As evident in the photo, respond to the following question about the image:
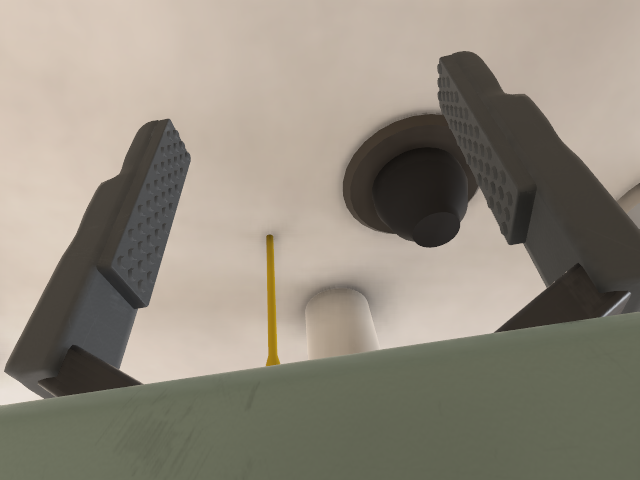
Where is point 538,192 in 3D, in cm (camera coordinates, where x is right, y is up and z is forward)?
(4.0, 0.9, 7.6)

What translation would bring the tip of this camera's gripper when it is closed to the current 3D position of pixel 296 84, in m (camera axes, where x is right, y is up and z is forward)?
(-0.010, 0.056, 0.129)

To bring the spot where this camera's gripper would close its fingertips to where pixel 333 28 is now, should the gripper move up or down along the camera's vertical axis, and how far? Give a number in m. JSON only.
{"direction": "up", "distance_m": 0.081}

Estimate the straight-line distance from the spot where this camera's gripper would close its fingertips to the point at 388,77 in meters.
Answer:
0.15

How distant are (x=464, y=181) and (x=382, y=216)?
6.0 centimetres

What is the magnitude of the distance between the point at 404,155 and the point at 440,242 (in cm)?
6.4

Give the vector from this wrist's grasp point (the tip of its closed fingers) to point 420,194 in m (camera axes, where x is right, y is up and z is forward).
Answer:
(0.070, -0.010, 0.143)

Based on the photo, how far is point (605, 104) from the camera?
11.45 inches

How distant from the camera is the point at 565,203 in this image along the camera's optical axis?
0.232ft

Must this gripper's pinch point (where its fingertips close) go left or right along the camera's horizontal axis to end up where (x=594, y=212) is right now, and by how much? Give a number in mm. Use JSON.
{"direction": "right", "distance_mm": 49}

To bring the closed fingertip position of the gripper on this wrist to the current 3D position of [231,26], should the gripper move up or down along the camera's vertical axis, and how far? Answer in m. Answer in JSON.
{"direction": "up", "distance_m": 0.079}

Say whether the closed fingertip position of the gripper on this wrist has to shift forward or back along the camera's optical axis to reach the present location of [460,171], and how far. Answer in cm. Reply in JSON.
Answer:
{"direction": "forward", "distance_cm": 15.6}

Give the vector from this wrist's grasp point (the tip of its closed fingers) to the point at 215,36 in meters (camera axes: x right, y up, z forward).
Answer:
(-0.054, 0.074, 0.105)

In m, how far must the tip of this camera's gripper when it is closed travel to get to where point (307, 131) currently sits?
0.16

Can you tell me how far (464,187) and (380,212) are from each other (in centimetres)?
5.9

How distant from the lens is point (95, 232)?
94mm

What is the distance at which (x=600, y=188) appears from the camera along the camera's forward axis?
0.07m

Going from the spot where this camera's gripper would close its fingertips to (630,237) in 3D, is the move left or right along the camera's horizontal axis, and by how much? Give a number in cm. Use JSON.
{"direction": "right", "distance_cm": 5.2}

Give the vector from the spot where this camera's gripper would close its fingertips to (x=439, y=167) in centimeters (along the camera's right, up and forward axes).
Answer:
(8.4, 0.8, 14.8)

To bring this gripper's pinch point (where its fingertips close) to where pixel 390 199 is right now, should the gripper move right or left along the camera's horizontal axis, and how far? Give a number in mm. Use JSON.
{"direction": "right", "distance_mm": 52}
